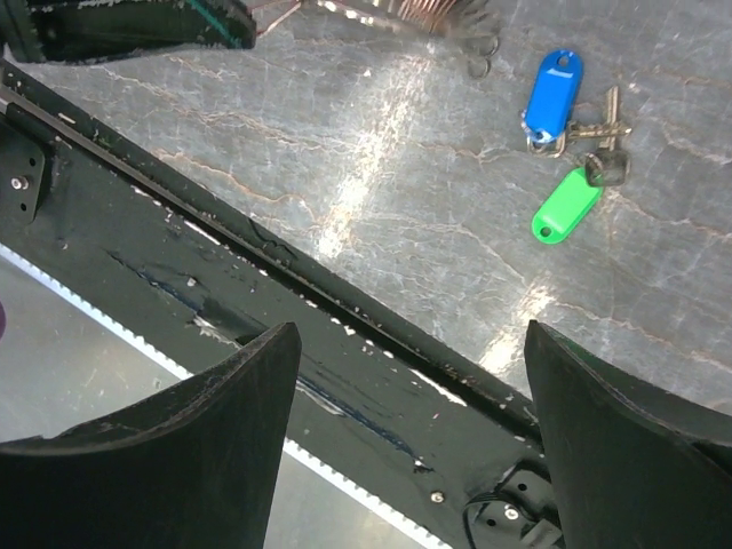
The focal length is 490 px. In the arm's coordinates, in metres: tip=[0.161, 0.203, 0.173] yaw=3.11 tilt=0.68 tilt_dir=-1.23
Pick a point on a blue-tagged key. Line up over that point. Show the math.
Blue-tagged key: pixel (553, 93)
Going straight down, the gripper lands at: (489, 237)
Gap right in the picture ≈ 0.033 m
Gap up in the picture ≈ 0.081 m
Picture right, in the arm's axes = (cos(yaw), sin(yaw)) = (cos(3.11), sin(3.11)) = (-1.000, 0.032)
Picture up, in the arm's axes = (-sin(yaw), cos(yaw)) = (-0.032, -1.000)
Move = gap right * picture right + gap up * picture up = 0.033 * (-1.000, 0.032) + 0.081 * (-0.032, -1.000) = (-0.036, -0.080) m
Goal = tip + move = (0.161, 0.203) + (-0.036, -0.080) = (0.125, 0.123) m
Length of the move = sqrt((-0.036)^2 + (-0.080)^2) = 0.088 m
Lined up before moving (within 0.02 m)? 0.088 >= 0.02, so no
